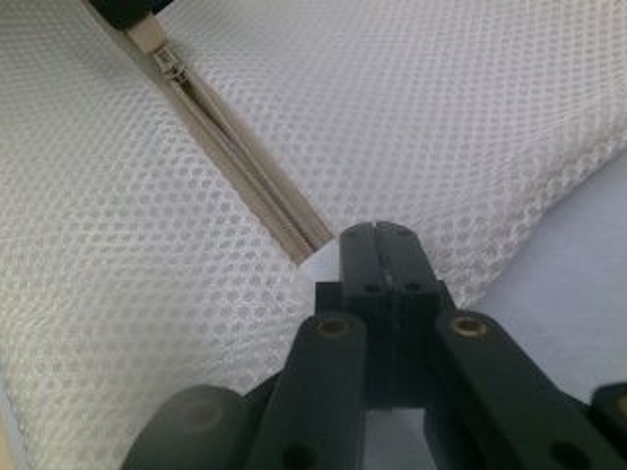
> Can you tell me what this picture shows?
A dark gripper is holding the fabric near one end of a beige zipper on a white mesh item, while another dark object is at the zipper's pull at the top.
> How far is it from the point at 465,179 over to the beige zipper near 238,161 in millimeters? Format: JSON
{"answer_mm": 66}
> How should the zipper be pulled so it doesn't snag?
Slowly, along its track, with the fabric held taut.
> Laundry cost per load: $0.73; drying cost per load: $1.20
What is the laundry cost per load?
The laundry cost is $0.73 per load.
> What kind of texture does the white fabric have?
It has a mesh texture with a regular pattern of small holes.
